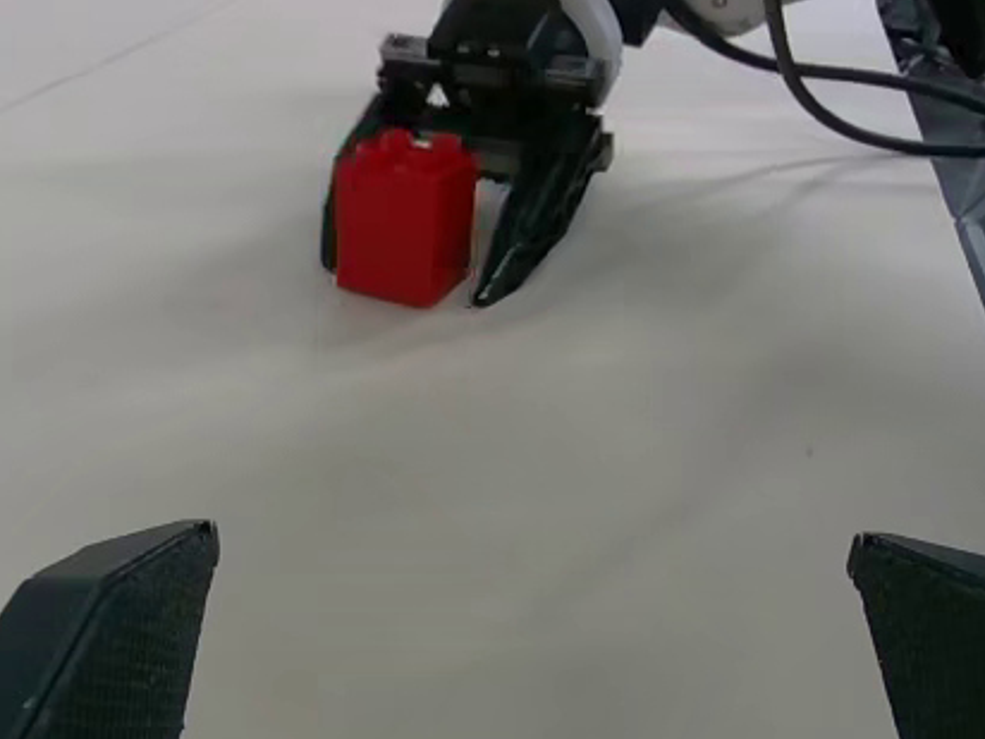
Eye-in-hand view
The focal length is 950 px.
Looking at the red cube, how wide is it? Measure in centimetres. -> Approximately 4.2 centimetres.
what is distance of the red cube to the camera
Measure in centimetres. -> Approximately 27.4 centimetres.
